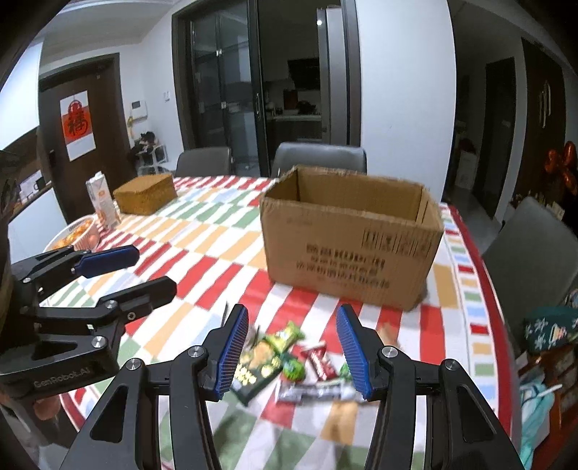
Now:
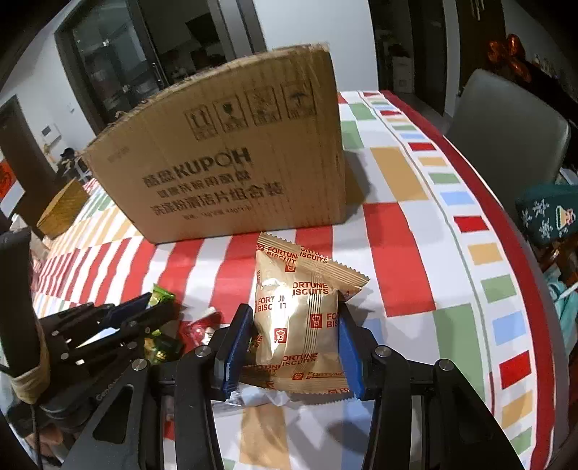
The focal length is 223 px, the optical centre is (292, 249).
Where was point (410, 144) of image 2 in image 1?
[459, 265]
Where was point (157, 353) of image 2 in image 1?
[277, 359]
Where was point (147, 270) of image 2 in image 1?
[265, 299]
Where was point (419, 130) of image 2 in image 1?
[467, 254]
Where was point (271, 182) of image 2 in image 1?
[385, 281]
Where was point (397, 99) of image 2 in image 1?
[459, 216]
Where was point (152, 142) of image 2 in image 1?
[332, 231]
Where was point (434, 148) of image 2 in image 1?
[473, 272]
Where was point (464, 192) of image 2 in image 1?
[482, 308]
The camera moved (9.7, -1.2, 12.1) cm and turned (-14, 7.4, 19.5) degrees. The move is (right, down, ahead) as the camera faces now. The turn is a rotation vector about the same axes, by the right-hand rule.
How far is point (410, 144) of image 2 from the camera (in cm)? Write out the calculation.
In image 1: (459, 265)
Lens distortion: too large to triangulate
Estimated depth ≈ 26.2 cm
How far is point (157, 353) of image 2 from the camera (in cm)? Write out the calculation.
In image 1: (277, 359)
Lens distortion: too large to triangulate
Estimated depth ≈ 14.7 cm
